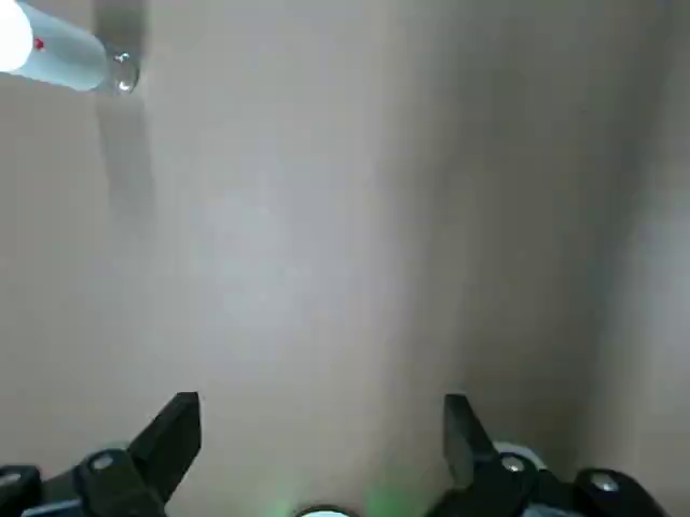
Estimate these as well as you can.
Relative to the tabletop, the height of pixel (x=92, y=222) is 0.0 cm.
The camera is 55.5 cm above the tabletop.
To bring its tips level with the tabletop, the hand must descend 41.8 cm.
